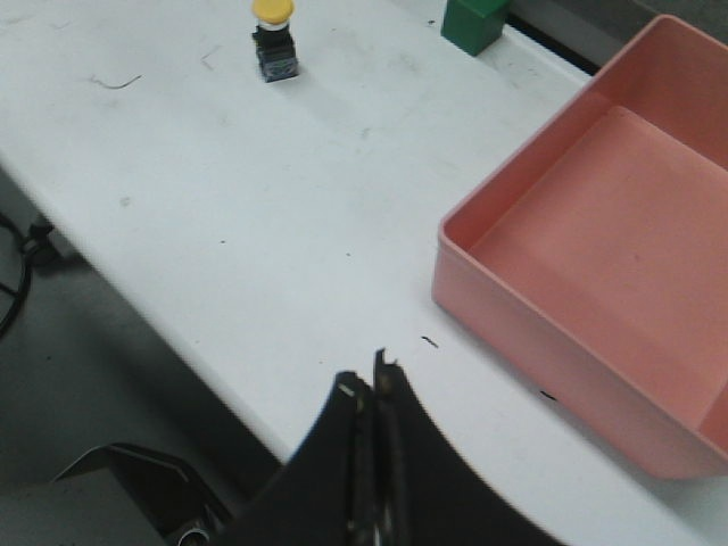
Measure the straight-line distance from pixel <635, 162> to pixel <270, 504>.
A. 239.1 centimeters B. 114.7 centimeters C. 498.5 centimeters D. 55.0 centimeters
D

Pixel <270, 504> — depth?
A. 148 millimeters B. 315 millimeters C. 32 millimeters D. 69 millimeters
D

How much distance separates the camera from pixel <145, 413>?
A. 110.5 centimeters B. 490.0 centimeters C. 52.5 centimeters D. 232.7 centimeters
A

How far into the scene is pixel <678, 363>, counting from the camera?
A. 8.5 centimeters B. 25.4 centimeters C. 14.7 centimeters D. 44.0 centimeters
D

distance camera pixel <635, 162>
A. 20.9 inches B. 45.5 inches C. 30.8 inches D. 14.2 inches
A

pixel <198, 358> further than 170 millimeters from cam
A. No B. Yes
B

